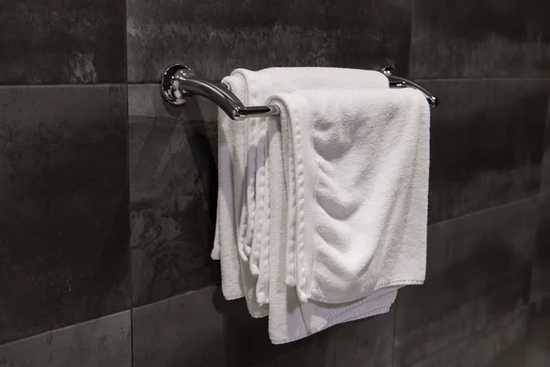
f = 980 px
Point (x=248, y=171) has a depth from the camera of 5 feet.
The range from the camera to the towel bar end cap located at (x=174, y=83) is 5 feet.
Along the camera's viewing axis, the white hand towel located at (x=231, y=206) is 5 feet out.
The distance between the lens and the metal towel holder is 5 feet.
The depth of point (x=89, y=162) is 5 feet.
